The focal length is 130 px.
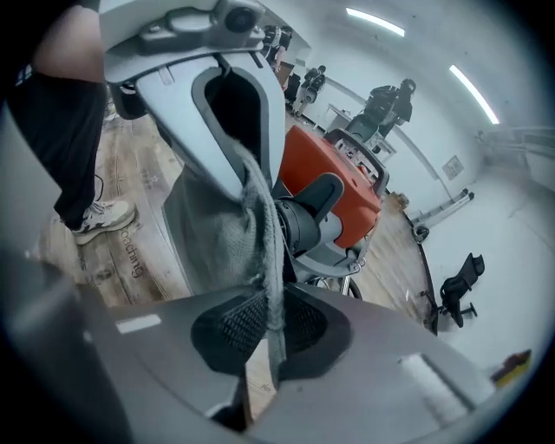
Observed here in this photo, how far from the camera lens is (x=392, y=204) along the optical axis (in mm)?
2696

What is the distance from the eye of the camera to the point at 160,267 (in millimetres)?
306

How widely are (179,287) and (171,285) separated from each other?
27 millimetres

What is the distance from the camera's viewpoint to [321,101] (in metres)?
3.093

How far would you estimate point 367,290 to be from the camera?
655 mm

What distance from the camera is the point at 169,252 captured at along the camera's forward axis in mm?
342

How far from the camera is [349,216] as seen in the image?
0.479 feet

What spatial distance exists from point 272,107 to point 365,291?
0.949 m

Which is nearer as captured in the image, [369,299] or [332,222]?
[332,222]

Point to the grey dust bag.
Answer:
[212, 229]

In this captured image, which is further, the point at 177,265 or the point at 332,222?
the point at 177,265

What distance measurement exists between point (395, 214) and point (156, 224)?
11.666ft

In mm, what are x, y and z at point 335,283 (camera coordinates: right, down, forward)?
(277, 323, 566)

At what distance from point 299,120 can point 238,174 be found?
3.760 meters

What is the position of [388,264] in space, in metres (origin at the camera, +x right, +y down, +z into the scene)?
(1.018, 0.441, 0.965)

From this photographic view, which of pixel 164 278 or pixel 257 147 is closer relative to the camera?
pixel 257 147

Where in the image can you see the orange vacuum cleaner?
(338, 178)

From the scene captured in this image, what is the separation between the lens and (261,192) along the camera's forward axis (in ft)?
0.284

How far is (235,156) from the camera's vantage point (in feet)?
0.270
